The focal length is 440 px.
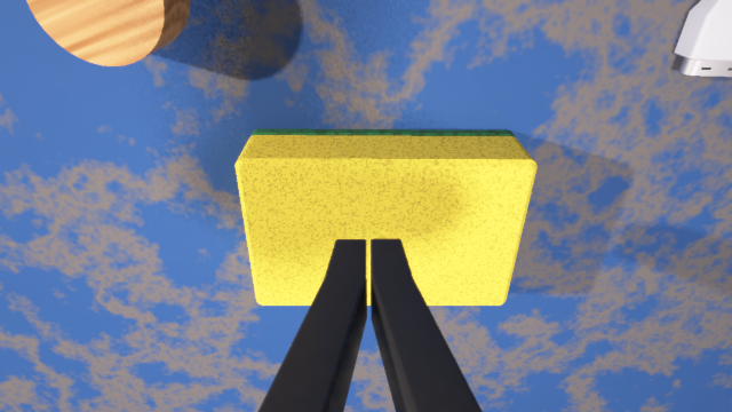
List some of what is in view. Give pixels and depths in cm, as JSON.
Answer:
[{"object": "plug", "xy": [707, 40], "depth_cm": 16.1}, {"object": "sponge", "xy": [386, 195], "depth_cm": 16.9}]

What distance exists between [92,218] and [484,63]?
191 mm

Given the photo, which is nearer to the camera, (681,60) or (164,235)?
(681,60)

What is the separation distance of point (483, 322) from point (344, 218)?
122 mm

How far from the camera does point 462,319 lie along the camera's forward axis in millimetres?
249

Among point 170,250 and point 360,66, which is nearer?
point 360,66

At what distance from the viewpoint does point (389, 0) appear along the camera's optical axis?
164 millimetres

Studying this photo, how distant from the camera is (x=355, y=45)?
0.172 metres

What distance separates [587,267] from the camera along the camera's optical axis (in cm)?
23.0

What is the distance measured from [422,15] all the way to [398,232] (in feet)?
0.274

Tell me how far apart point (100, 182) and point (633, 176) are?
24.3 cm

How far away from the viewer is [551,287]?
237 mm

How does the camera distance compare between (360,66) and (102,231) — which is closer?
(360,66)

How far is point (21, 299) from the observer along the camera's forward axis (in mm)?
237

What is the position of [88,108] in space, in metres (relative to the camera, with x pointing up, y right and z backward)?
(0.040, -0.114, -0.183)

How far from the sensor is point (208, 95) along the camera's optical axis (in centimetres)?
18.1

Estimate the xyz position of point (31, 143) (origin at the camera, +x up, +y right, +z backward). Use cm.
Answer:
(2.7, -14.4, -19.1)

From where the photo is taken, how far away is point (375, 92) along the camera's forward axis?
181mm
